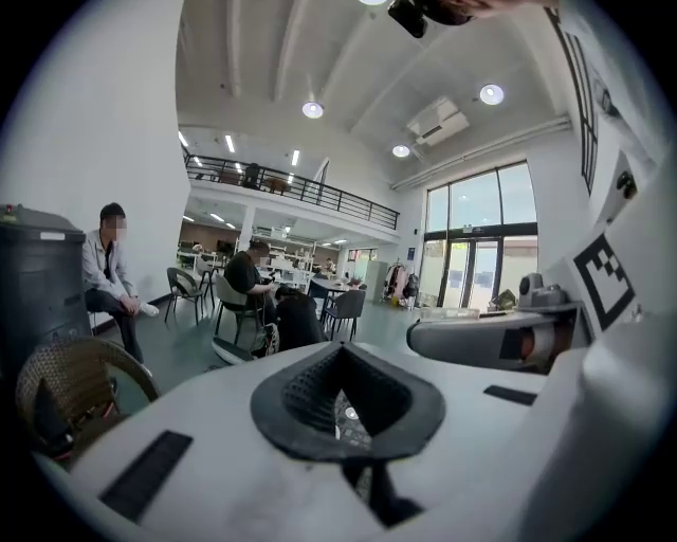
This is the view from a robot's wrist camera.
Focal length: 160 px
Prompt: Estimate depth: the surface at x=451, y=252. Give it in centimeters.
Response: 419.6 cm

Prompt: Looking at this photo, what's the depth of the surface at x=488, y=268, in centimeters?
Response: 318.2 cm

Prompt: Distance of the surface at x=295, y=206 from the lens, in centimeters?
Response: 413.3 cm

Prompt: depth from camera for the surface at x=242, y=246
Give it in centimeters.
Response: 368.2 cm

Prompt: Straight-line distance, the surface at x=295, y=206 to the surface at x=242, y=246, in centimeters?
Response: 174.0 cm

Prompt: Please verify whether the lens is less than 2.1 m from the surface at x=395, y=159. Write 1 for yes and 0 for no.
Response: 0

